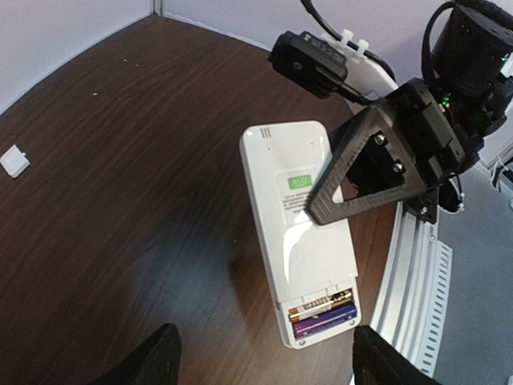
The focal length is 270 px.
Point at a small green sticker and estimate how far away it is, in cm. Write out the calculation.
Location: (300, 182)
Edges: (288, 184), (311, 179)
Span in pixels = √((311 - 288)² + (184 - 179)²) = 24 px
Actual span ≈ 1.4 cm
Distance = focal length × actual span / span in pixels = 270 × 1.4 / 24 = 15.8 cm
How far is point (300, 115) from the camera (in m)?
0.45
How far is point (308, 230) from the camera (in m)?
0.15
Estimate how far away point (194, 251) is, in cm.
29.7
